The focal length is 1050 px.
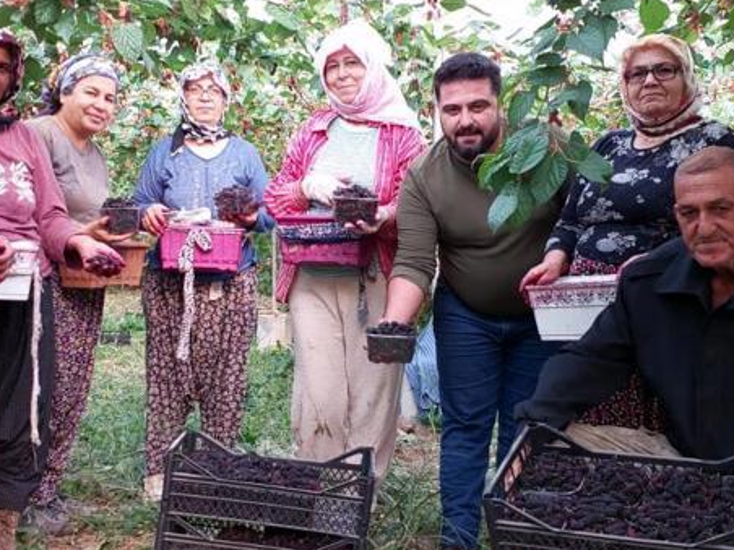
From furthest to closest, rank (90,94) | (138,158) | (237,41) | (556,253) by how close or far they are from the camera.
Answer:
1. (138,158)
2. (237,41)
3. (90,94)
4. (556,253)

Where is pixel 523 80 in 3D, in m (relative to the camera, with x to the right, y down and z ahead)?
(0.33, -0.41, 2.26)

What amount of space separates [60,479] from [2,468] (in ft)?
2.42

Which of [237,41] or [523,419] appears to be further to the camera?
[237,41]

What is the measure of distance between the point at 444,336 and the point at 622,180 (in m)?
0.70

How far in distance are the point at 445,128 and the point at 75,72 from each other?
128 centimetres

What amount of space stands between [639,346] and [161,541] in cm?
119

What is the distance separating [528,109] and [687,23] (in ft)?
4.90

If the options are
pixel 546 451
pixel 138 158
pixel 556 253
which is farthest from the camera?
pixel 138 158

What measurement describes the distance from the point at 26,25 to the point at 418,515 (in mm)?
1970

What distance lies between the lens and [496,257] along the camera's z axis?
300 centimetres

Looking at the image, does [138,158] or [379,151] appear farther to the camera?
[138,158]

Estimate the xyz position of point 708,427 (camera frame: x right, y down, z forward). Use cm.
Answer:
(73, 33, 229)

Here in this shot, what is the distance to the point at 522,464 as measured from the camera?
223 cm

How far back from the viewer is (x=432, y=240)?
9.95 ft

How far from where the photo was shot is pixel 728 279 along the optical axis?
2.31 m

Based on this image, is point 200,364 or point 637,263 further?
point 200,364

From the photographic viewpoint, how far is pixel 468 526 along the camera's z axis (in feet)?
9.91

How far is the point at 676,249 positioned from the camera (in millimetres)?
2409

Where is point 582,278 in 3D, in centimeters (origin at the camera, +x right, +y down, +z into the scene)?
(53, 1, 263)

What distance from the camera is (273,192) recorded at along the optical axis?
335 centimetres

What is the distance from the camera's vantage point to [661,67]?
2.75m

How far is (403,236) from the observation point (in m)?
3.05
